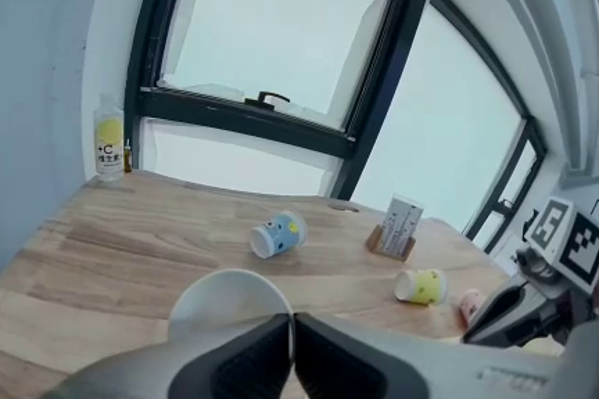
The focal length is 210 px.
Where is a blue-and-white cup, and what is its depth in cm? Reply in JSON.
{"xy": [283, 233], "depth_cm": 34.6}
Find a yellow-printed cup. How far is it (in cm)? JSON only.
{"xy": [424, 287], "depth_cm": 31.5}
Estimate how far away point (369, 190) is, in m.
1.062
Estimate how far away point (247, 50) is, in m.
0.663
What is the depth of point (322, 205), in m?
0.620
